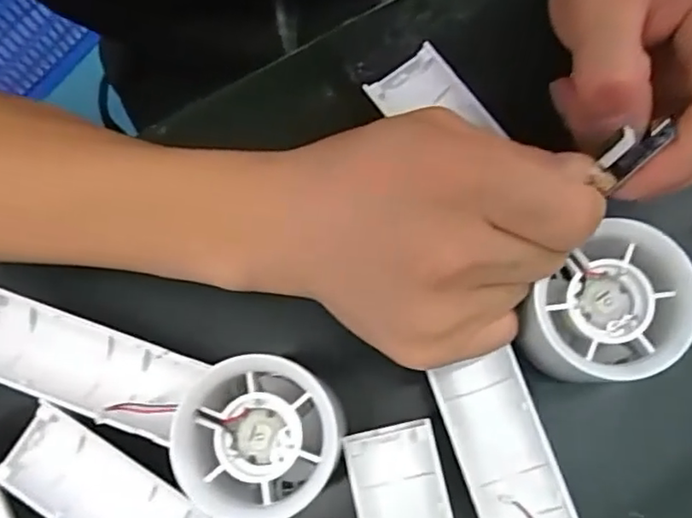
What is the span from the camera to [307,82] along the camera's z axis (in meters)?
0.302

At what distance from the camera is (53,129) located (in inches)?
9.46

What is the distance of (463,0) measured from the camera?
301mm

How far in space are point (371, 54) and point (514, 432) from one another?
0.606 feet

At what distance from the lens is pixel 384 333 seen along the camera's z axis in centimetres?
19.7

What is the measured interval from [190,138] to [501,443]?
0.193m

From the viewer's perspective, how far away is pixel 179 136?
295mm

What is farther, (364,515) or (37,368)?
(37,368)

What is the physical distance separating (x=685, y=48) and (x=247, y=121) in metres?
0.185

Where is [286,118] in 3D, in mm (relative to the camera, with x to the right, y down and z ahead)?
(-28, -66, 300)

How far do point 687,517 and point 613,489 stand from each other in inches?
1.22

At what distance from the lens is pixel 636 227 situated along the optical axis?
216mm

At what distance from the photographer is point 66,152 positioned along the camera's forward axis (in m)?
0.240

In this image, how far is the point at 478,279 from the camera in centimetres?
18.7

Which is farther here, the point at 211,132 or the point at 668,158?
the point at 211,132

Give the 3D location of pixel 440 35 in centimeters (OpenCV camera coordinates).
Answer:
(4.5, -10.5, 29.5)

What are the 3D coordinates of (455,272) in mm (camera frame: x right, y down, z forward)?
(33, 4, 183)

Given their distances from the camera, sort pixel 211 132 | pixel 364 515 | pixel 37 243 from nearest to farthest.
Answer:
pixel 364 515, pixel 37 243, pixel 211 132

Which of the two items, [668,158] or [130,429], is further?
[130,429]

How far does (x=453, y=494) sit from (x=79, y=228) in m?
0.175

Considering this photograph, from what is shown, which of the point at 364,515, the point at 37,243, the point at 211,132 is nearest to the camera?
the point at 364,515

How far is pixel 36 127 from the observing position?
9.49 inches

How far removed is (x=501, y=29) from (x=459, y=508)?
0.217 m
